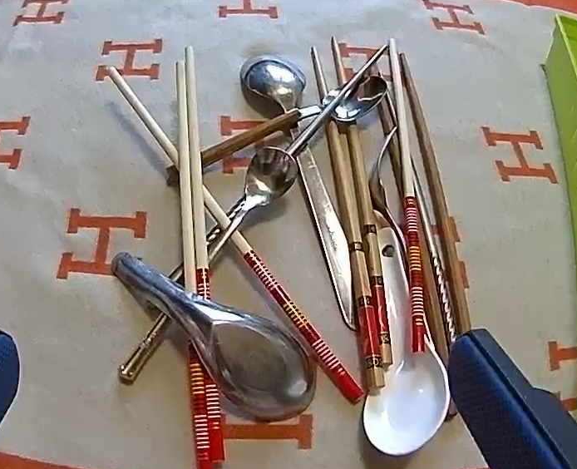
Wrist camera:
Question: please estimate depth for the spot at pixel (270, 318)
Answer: about 25 centimetres

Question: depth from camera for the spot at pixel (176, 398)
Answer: about 23 centimetres

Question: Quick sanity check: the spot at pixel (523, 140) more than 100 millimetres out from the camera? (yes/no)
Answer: yes

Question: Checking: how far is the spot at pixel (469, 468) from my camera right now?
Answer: about 22 centimetres

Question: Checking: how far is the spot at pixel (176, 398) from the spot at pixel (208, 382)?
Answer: about 2 centimetres

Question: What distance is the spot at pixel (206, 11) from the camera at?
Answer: about 37 centimetres

